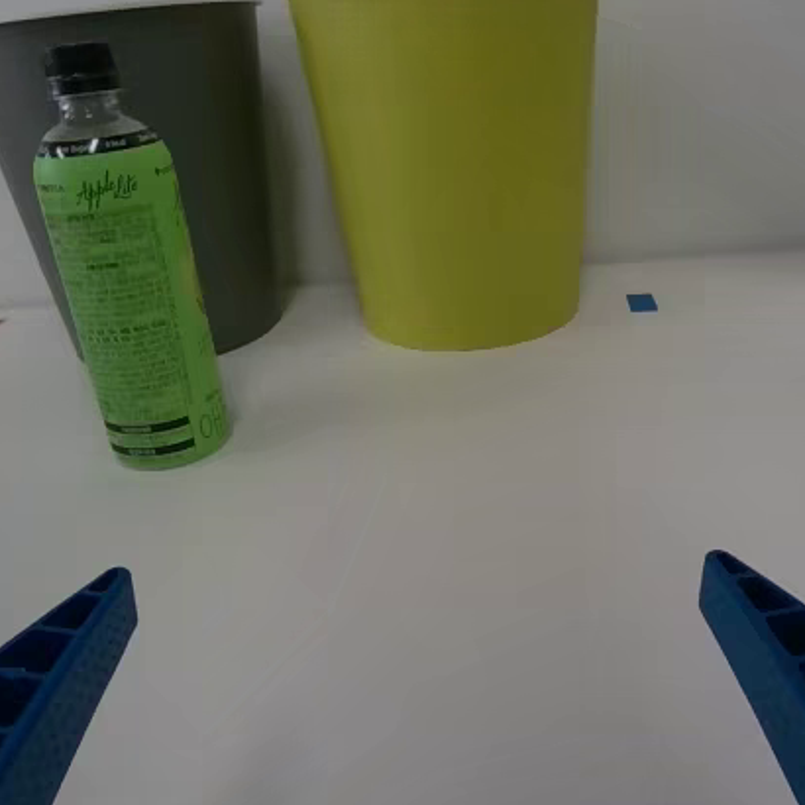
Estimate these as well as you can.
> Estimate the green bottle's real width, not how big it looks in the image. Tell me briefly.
The true width of the green bottle is 6.3 centimeters.
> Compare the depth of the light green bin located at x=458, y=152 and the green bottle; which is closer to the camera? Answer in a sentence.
Between the green bottle and the light green bin located at x=458, y=152, the nearer to the camera turns out to be the green bottle.
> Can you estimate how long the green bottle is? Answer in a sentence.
The longest visible dimension of the green bottle is 20.5 centimeters.
